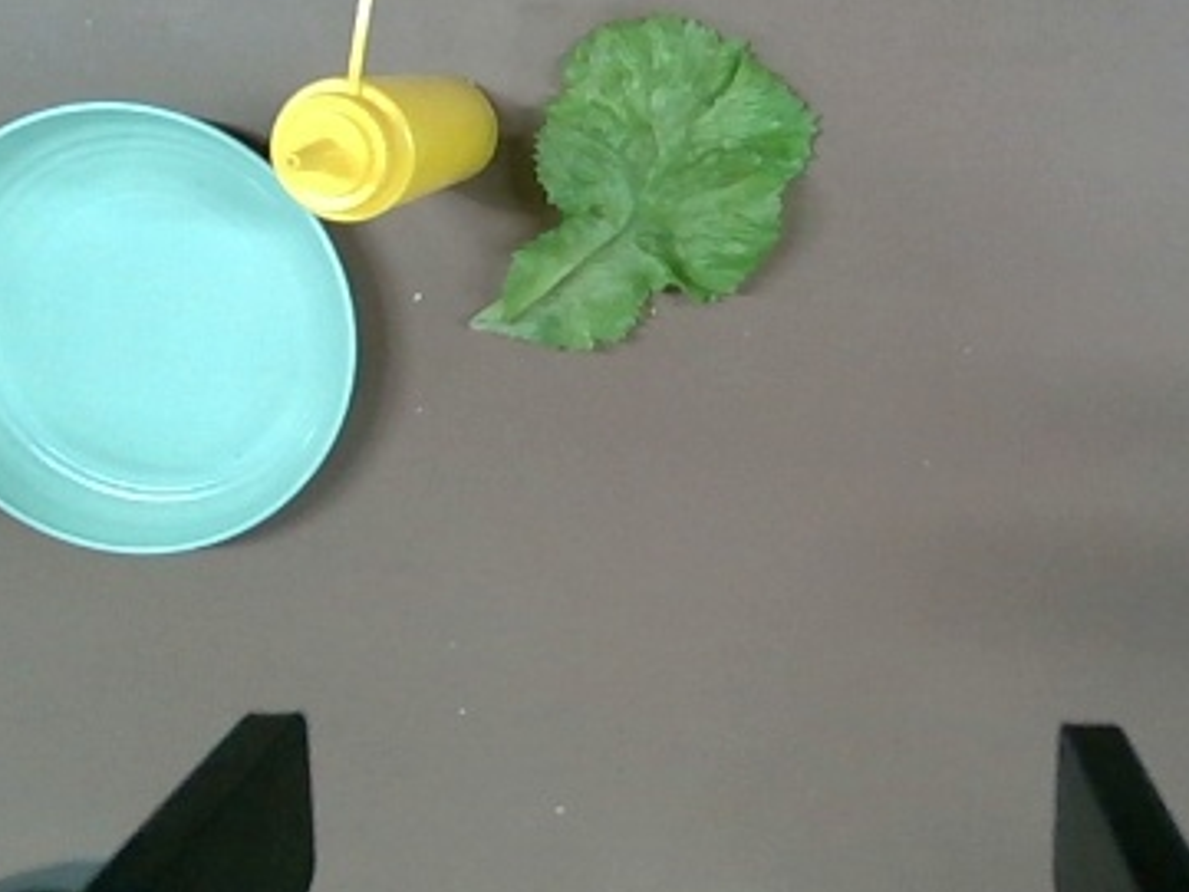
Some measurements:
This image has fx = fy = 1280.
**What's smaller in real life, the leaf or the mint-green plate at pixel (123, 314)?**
the leaf

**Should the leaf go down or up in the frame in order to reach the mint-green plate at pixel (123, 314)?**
down

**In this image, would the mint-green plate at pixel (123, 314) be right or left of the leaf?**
left

